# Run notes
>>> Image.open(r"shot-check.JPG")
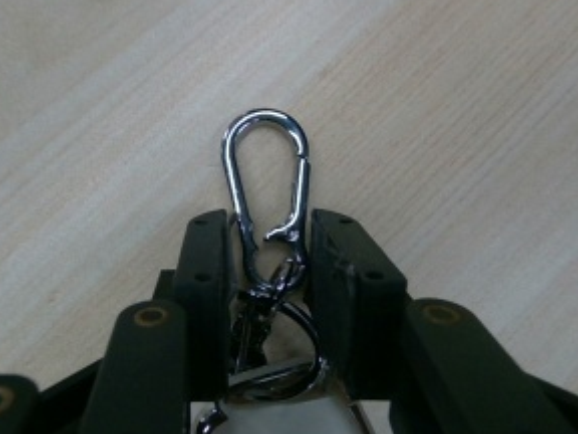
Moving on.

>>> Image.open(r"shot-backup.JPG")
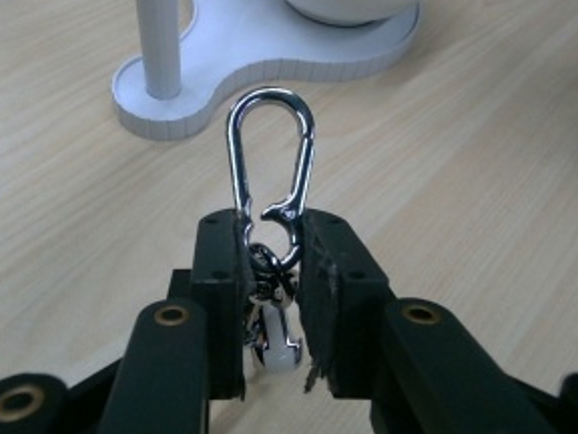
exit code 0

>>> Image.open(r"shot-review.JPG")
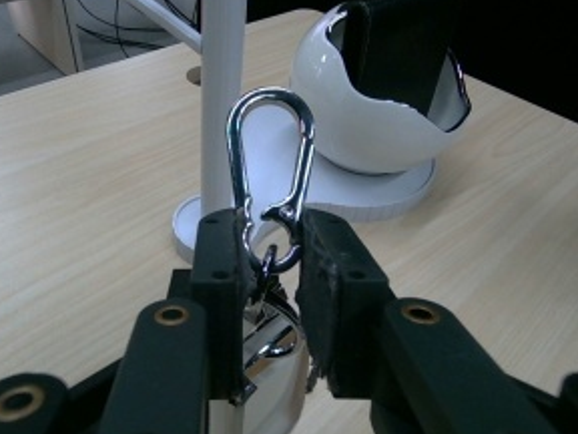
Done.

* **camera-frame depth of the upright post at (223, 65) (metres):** 0.208
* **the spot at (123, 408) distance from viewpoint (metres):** 0.050
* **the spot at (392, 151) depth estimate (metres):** 0.305
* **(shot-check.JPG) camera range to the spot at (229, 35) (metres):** 0.111
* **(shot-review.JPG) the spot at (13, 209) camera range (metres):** 0.290
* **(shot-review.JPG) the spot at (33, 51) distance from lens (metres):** 1.822
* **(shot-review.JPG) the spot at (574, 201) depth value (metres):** 0.388
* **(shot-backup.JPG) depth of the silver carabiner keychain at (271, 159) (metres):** 0.246
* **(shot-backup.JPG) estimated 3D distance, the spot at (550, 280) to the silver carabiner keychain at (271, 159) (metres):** 0.155
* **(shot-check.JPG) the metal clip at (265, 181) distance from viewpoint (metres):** 0.111
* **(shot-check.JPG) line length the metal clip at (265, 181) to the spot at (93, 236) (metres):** 0.046
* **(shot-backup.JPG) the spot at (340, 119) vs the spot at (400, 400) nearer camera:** spot at (400, 400)
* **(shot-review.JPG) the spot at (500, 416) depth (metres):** 0.054
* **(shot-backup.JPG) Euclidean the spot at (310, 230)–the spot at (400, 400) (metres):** 0.044
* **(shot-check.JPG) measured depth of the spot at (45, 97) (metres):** 0.105
